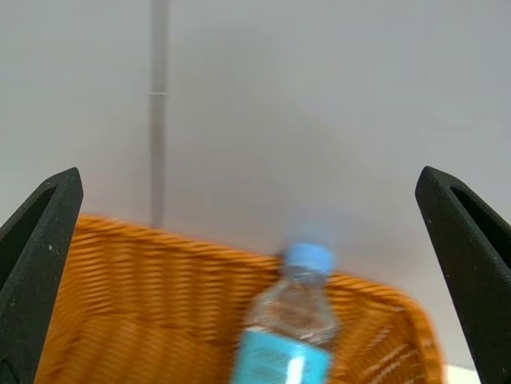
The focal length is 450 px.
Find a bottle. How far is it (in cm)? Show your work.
Position in the image: (283, 359)
Opposite edges: (243, 336), (330, 357)
Size in the image = √((330 - 243)² + (357 - 336)²) = 89 px
True size ≈ 5.5 cm
Depth = focal length · true size / size in the image = 450 · 5.5 / 89 = 27.8 cm
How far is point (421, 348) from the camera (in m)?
0.299
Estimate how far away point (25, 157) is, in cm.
33.4
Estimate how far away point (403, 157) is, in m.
0.263
